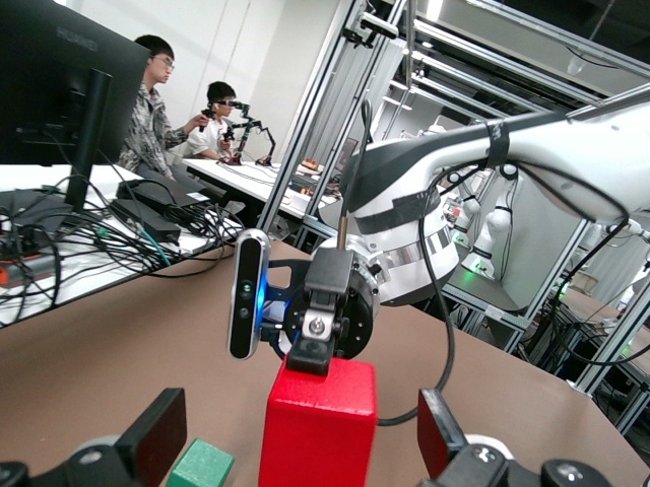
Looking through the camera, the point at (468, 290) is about 200.8 centimetres away.
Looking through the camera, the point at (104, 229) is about 82.5 centimetres away.
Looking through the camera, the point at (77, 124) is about 88.3 centimetres away.
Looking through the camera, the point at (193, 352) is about 64.8 centimetres away.
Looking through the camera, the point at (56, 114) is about 81.6 centimetres away.
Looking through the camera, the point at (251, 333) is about 37.4 centimetres away.
